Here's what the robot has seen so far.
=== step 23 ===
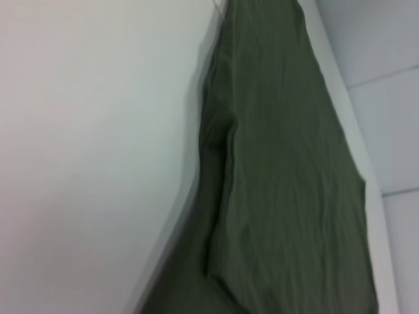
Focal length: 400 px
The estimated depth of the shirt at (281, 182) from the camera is 34.5 cm.
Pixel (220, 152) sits 22.8 cm from the camera.
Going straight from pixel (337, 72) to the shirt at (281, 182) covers 63.7 cm.
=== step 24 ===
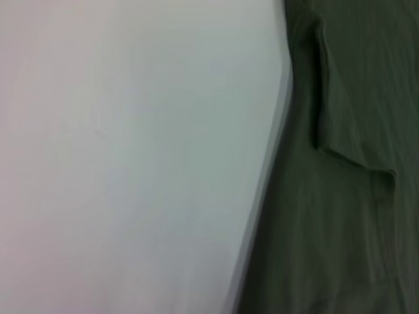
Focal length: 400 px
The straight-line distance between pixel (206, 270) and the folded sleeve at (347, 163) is 15.4 cm.
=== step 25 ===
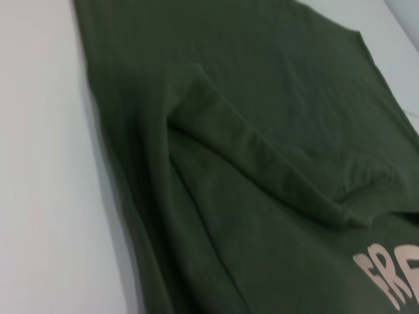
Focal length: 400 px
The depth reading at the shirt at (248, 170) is 28.9 cm.
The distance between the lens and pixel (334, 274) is 28.1 cm.
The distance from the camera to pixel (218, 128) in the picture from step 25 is 29.3 cm.
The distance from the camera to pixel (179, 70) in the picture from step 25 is 29.5 cm.
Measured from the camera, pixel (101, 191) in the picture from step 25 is 20.8 cm away.
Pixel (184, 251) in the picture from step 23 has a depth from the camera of 18.5 cm.
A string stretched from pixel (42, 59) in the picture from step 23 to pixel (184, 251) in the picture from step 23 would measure 10.1 cm.
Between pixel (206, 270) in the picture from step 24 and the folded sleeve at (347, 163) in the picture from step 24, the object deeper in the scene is the folded sleeve at (347, 163) in the picture from step 24.
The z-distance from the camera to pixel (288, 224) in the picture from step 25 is 28.5 cm.
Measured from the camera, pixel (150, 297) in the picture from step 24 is 16.8 cm away.
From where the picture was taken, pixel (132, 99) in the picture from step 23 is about 18.3 cm away.
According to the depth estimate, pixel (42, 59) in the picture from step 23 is 14.1 cm from the camera.
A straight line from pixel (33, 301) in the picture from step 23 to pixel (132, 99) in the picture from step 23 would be 9.8 cm long.
